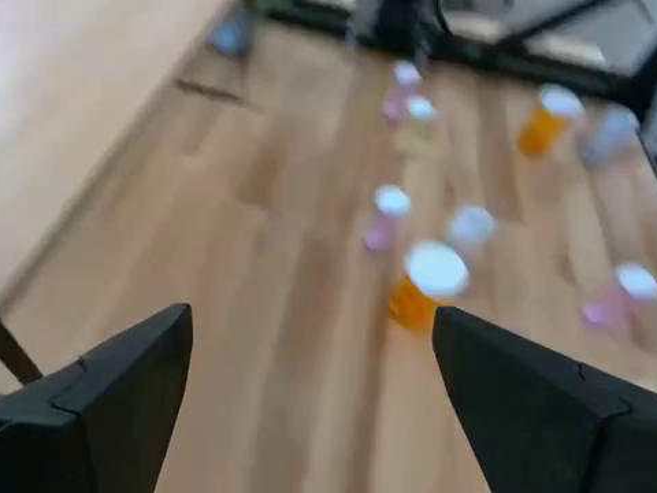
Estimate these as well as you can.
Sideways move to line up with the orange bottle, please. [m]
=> right by 0.10
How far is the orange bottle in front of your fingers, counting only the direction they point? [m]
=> 0.20
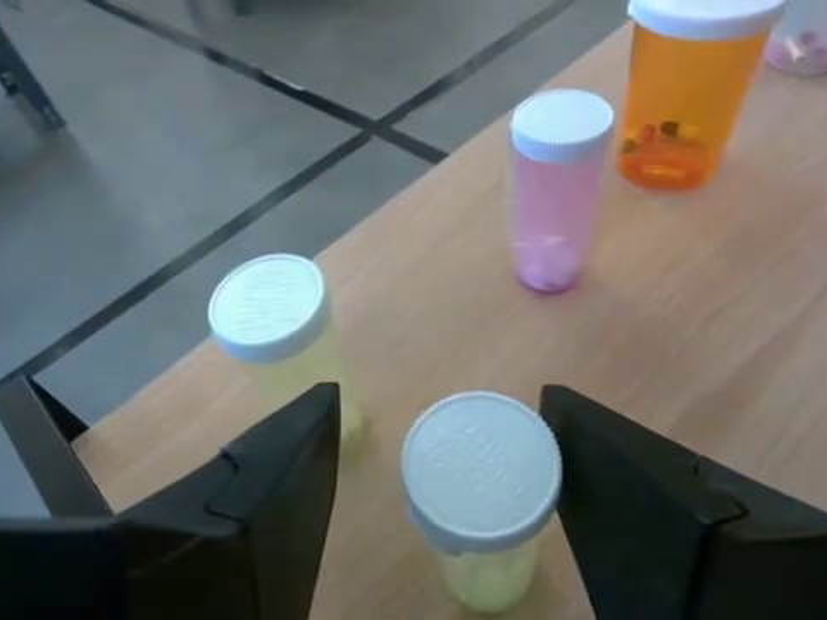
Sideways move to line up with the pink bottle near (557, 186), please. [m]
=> right by 0.03
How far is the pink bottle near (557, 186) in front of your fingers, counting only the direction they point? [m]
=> 0.06
